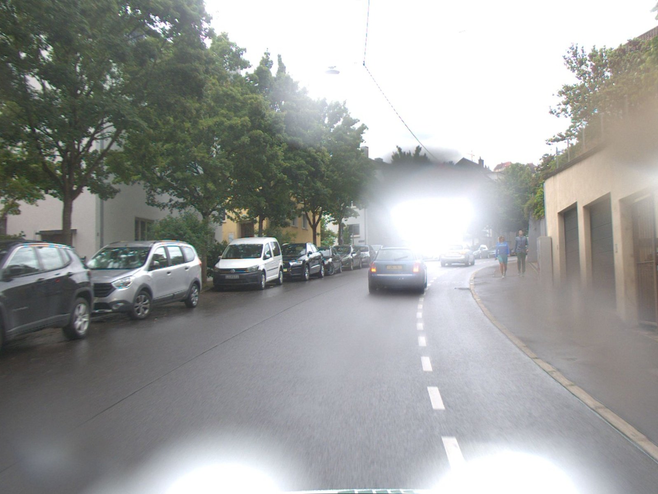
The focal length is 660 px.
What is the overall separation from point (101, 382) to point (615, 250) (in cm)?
1067

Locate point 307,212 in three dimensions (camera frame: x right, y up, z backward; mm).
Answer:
(-1354, 2112, -42412)

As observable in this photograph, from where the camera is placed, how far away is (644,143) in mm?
10891

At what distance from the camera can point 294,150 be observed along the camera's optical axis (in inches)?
1284

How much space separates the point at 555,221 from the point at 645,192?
7.49m

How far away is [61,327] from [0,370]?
2.45 meters

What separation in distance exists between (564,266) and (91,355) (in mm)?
13229

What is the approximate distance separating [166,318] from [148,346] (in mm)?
4404

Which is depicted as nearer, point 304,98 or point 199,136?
point 199,136

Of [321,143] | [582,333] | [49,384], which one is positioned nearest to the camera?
[49,384]

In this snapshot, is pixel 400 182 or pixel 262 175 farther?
pixel 400 182

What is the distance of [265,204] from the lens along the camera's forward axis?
102ft

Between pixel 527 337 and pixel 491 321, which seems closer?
pixel 527 337

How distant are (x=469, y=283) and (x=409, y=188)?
3911 cm

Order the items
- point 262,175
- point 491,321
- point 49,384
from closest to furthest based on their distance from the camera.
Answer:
point 49,384 < point 491,321 < point 262,175

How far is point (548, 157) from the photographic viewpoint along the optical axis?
4820 centimetres

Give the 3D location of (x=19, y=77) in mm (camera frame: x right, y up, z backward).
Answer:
(-6282, 3283, -13762)

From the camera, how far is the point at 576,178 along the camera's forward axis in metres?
16.1

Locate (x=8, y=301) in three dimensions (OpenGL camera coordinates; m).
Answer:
(-4.37, -0.70, -9.24)

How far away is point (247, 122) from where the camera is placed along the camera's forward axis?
24.3 metres

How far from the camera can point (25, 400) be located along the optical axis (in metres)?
6.81

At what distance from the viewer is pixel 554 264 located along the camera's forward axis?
19373 millimetres

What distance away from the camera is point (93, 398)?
6.83 meters
